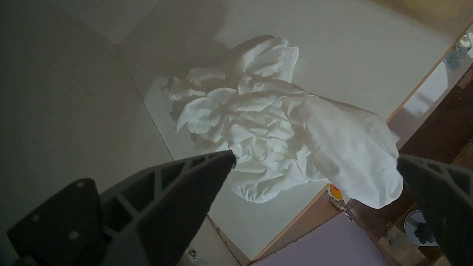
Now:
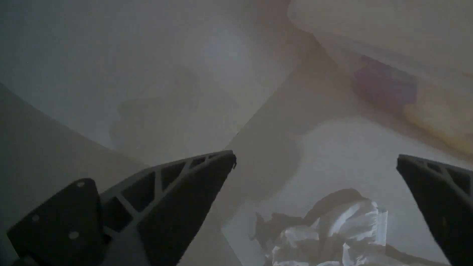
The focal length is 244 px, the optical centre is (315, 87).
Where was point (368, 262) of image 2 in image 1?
[266, 90]
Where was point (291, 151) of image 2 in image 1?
[215, 6]
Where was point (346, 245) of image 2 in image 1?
[248, 77]
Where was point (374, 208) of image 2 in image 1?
[283, 43]
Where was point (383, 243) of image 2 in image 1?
[288, 80]
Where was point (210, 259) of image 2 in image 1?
[113, 100]
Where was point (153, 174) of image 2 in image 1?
on the gripper
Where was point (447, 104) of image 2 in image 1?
out of view
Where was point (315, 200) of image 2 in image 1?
[230, 48]
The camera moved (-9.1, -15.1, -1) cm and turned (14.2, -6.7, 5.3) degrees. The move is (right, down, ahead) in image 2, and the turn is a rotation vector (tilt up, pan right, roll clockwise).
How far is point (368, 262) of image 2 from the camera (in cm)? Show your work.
In image 1: (266, 90)
Lens distortion: too large to triangulate
Estimated depth ≈ 29.4 cm
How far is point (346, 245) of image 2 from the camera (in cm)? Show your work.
In image 1: (248, 77)
Lens distortion: too large to triangulate
Estimated depth ≈ 32.2 cm
